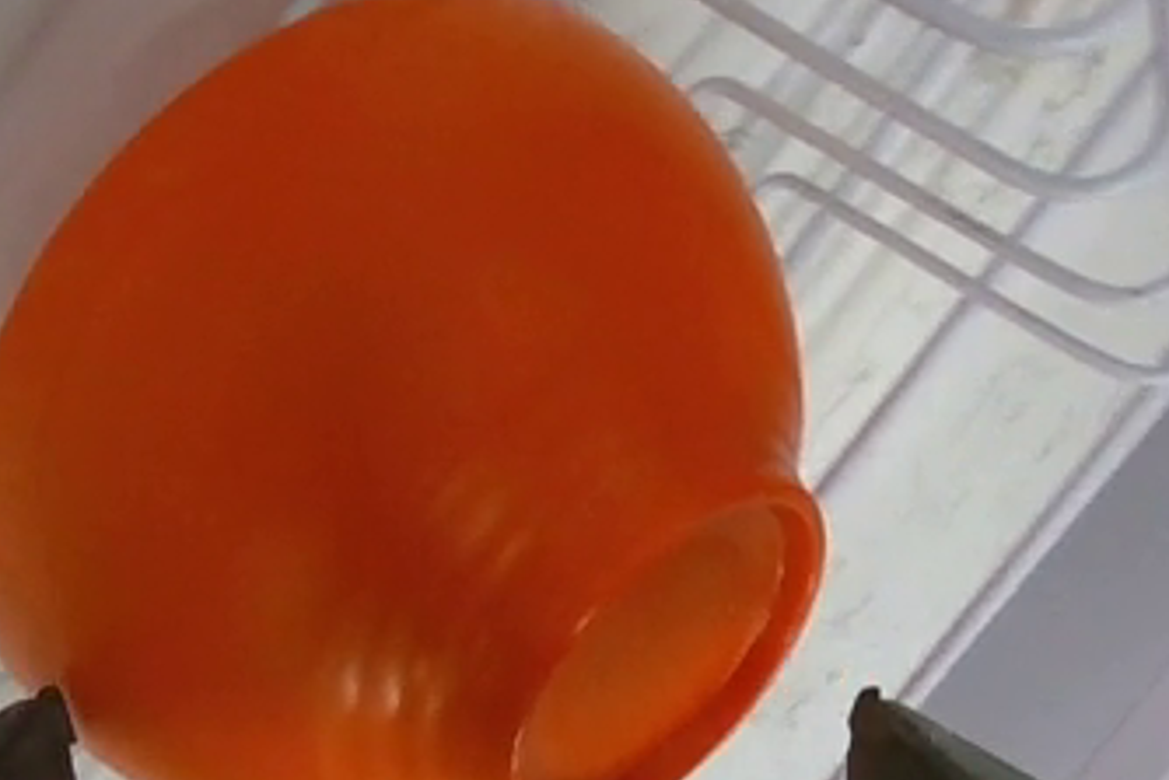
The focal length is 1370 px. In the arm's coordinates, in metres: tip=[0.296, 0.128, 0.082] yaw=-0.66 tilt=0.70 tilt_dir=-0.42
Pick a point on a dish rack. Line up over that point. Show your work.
Dish rack: pixel (876, 43)
Spot straight below the gripper: (452, 725)
Offset right in the image ≈ 0.156 m
Offset up in the image ≈ 0.016 m
Image right, in the arm's axes = (cos(yaw), sin(yaw)) = (cos(-0.66), sin(-0.66)) = (0.790, -0.613)
Image up, in the arm's axes = (-sin(yaw), cos(yaw)) = (0.613, 0.790)
Move = offset right × image right + offset up × image up = 0.156 × (0.790, -0.613) + 0.016 × (0.613, 0.790) = (0.133, -0.083) m
New position = tip + move = (0.296, 0.128) + (0.133, -0.083) = (0.429, 0.045) m
Length of the move = √(0.133² + (-0.083)²) = 0.157 m
Lined up before the move (within 0.02 m)? 0.157 ≥ 0.02, so no
